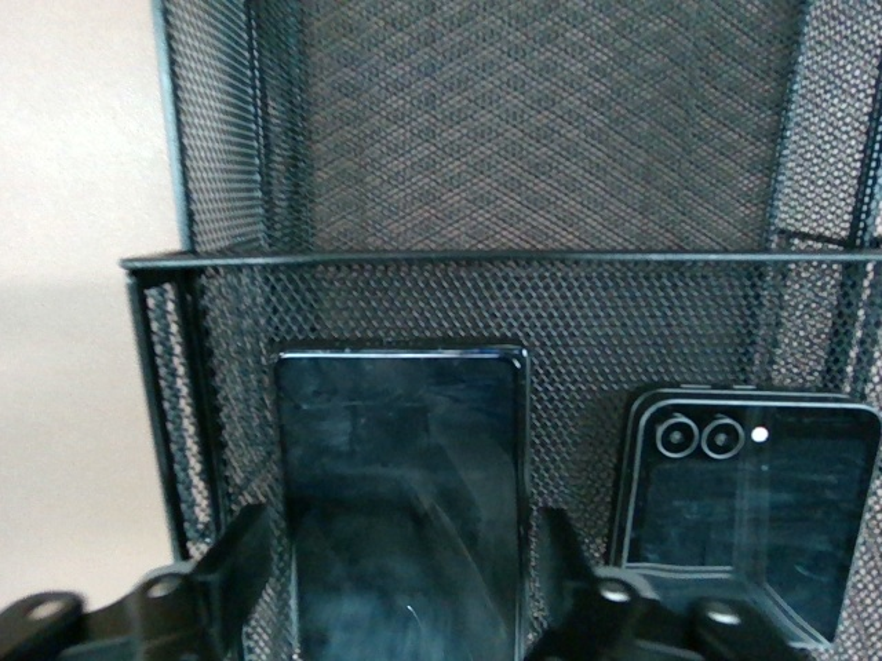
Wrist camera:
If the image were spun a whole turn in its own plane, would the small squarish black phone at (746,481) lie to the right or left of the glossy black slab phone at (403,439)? right
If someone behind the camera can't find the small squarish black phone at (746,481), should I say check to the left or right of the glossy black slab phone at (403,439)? right
